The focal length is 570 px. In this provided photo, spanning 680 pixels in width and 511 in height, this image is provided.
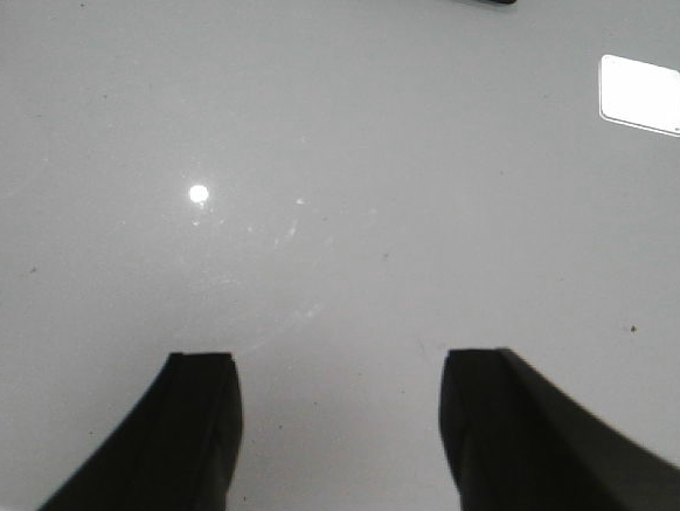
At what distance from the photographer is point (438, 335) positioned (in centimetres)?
33.1

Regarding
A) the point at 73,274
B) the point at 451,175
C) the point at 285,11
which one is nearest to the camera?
the point at 73,274

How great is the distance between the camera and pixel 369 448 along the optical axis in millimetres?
298

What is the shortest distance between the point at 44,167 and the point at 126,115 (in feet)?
0.202

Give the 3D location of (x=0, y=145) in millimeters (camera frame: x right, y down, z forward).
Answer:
(-211, -68, 354)

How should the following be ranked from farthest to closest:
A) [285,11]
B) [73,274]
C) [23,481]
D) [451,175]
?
[285,11], [451,175], [73,274], [23,481]

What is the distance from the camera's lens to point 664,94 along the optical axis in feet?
1.452

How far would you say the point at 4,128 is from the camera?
0.360m

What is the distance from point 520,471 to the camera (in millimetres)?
86

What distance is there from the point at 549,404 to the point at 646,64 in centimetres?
45.4

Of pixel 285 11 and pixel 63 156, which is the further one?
pixel 285 11

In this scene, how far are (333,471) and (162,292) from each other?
0.133 meters

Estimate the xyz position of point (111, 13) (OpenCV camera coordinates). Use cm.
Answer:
(-16.7, -17.7, 41.6)

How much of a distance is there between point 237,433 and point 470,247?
0.272 metres

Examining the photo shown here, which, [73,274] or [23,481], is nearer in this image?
[23,481]

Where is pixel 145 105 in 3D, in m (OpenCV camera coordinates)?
(-0.130, -0.100, 0.381)

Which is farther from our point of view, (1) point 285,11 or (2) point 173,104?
(1) point 285,11

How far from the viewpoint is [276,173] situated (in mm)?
369

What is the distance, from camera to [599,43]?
0.461 metres

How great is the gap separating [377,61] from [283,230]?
0.162 meters

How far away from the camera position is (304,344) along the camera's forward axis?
0.319 m

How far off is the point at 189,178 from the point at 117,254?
2.57 inches

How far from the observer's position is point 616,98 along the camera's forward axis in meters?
0.434
